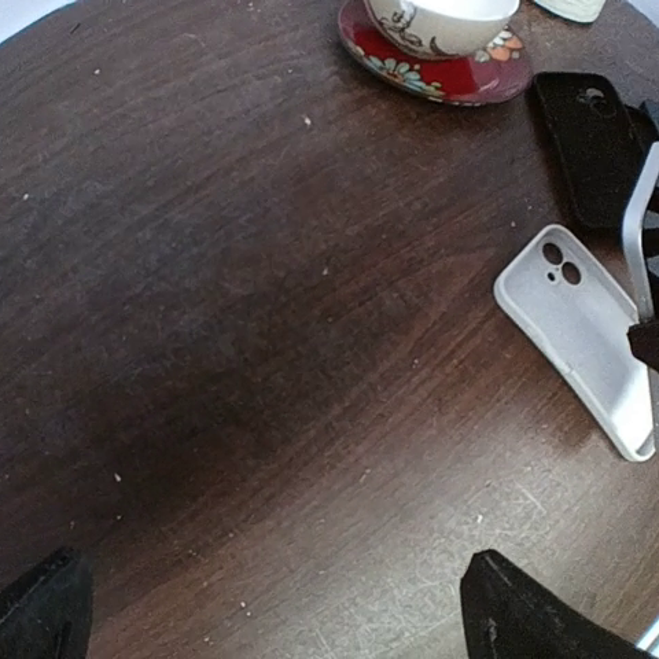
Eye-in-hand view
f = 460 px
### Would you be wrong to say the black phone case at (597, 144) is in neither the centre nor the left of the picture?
no

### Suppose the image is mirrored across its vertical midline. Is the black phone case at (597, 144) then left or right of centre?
left

